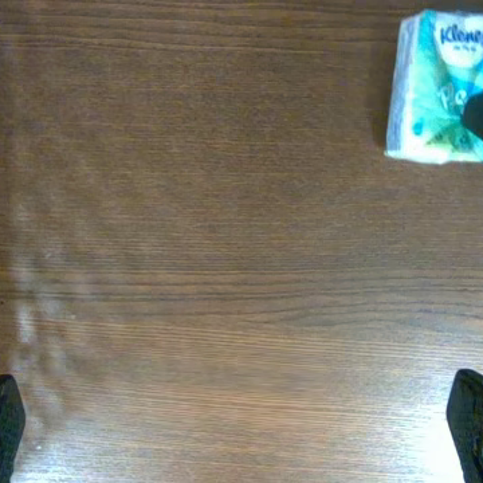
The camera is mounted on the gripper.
What move in the plane perpendicular to the gripper's axis makes the tool tip face the Kleenex tissue pack at (x=454, y=44) head-on, in inches? Tell me briefly.
=> Approximately 4.4 in right and 2.6 in up.
By how much should the gripper move forward to bring its tips level with the Kleenex tissue pack at (x=454, y=44), in inches? Tell me briefly.
=> Roughly 7.0 in ahead of the tips.
